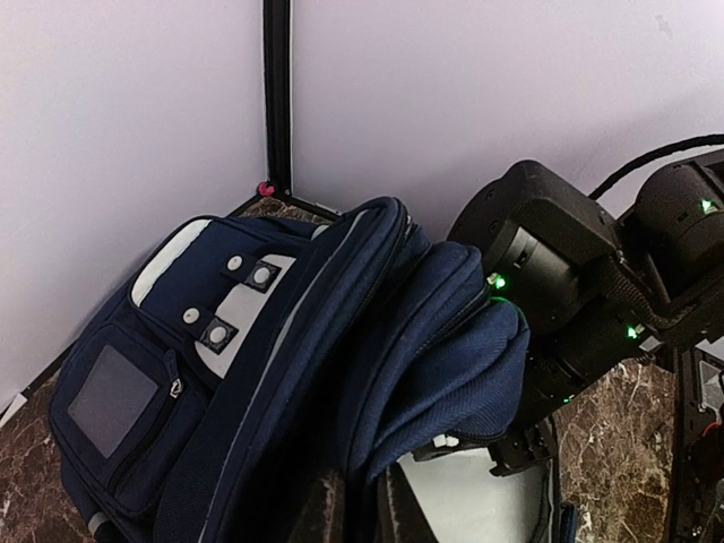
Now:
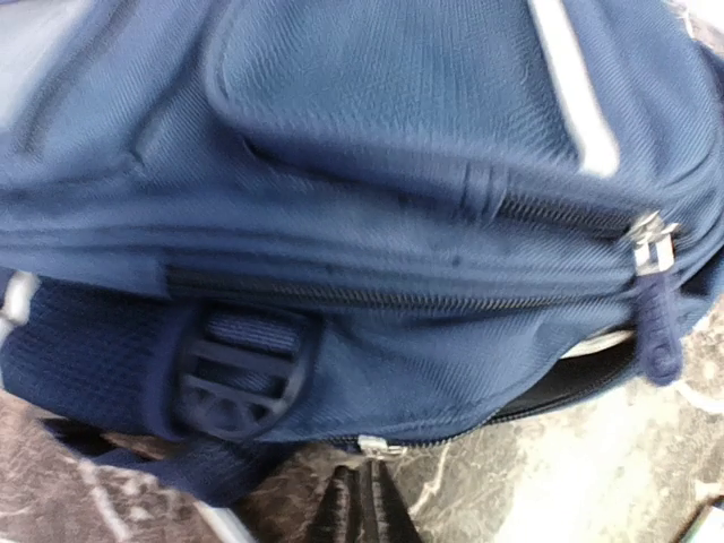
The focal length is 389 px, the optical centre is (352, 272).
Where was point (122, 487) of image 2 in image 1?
out of view
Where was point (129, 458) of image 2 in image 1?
out of view
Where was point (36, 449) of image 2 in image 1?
out of view
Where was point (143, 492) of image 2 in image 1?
out of view
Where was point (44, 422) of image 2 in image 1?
out of view
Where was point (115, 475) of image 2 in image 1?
out of view
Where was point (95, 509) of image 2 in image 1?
out of view
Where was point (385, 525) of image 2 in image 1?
on the gripper
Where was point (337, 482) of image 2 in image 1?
on the gripper
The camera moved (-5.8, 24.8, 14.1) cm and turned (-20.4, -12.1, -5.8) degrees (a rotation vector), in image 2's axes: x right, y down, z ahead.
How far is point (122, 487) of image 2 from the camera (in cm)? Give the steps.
Same point in image 1: out of view, so can't triangulate
Depth ~ 11.7 cm
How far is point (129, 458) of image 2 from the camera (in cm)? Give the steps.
Same point in image 1: out of view, so can't triangulate
Depth ~ 10.3 cm
